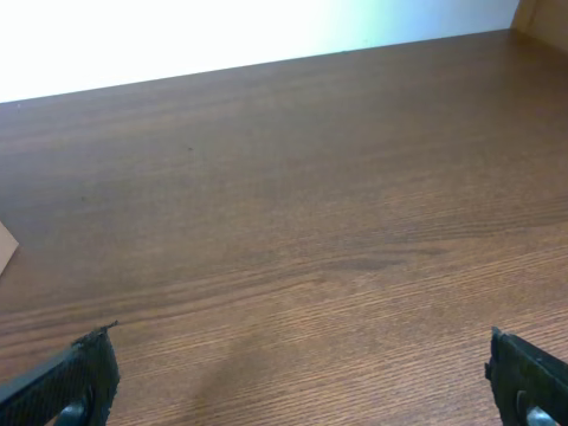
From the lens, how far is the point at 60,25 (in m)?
0.505

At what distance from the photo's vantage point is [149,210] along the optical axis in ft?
1.172

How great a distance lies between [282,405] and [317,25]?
0.529 m

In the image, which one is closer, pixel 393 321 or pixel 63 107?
pixel 393 321

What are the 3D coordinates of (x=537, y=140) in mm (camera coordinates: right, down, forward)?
(273, -78, 394)

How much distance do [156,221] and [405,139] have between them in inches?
10.55

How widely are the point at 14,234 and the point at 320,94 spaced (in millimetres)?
368

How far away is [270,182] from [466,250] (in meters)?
0.184

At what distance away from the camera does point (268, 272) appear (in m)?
0.292

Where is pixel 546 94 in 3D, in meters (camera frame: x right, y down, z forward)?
(0.334, -0.152, 0.467)

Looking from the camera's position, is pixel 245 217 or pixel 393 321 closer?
pixel 393 321

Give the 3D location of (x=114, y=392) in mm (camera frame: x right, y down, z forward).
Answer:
(-42, 44, 97)

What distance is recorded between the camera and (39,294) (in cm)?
29.6

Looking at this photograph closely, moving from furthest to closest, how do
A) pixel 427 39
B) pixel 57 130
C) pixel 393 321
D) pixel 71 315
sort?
pixel 427 39, pixel 57 130, pixel 71 315, pixel 393 321

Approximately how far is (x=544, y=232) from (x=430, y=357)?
0.516 ft

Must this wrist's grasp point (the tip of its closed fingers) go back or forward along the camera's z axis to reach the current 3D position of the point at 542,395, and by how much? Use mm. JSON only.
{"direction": "back", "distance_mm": 23}

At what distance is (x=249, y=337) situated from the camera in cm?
25.3

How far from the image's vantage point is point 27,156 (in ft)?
1.449

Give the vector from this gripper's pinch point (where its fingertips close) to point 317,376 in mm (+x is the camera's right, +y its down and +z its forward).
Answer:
(15, 64, 136)

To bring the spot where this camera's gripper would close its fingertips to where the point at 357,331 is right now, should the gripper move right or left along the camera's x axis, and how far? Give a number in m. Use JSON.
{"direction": "right", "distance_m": 0.044}

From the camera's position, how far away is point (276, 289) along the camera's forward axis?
0.920 ft

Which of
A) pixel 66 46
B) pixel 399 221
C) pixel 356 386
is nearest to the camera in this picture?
pixel 356 386

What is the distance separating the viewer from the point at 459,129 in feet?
1.372

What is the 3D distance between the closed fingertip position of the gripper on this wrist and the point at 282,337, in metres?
0.164

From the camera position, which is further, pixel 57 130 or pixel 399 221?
pixel 57 130

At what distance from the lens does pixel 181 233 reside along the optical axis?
33.0 cm

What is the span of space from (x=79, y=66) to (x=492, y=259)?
1.850 ft
